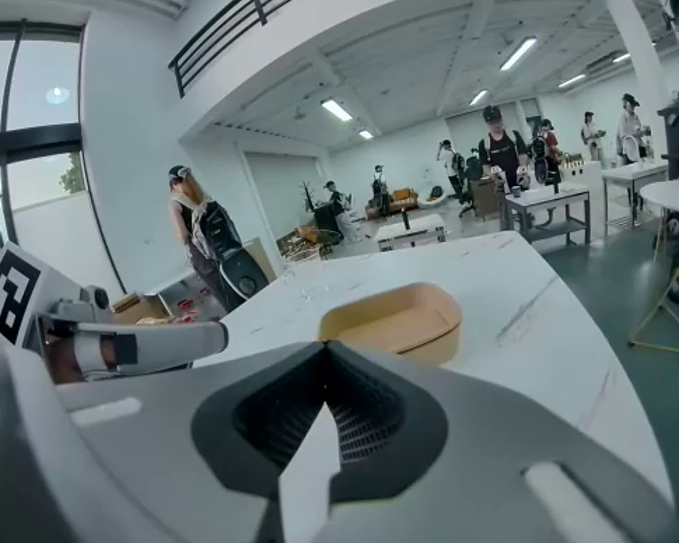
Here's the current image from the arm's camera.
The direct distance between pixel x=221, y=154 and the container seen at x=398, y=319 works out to 3.72 m.
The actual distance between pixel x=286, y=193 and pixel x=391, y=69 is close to 3.19 m.
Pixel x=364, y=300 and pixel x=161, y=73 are 3.97 m apart.
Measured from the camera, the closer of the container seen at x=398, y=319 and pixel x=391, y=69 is the container seen at x=398, y=319.
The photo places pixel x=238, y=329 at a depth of 0.45 m.
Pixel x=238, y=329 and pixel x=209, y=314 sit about 2.00 m from each other.
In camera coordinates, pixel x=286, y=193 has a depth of 4.37 m.
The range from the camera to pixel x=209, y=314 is 2.05 m.
